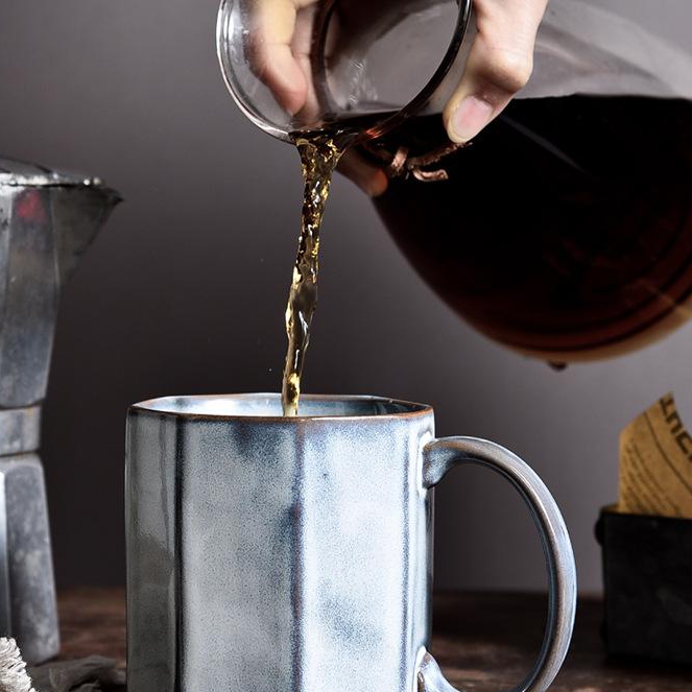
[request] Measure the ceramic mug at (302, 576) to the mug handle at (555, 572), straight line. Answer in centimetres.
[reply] They're about 6.9cm apart.
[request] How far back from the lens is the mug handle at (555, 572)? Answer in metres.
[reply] Depth: 0.538m.
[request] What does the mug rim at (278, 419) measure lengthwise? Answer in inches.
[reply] I'd guess 3.3in.
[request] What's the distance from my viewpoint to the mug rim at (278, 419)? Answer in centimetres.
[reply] 52.6cm from the camera.
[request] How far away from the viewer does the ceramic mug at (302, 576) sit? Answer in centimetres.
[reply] Approximately 52.8cm.
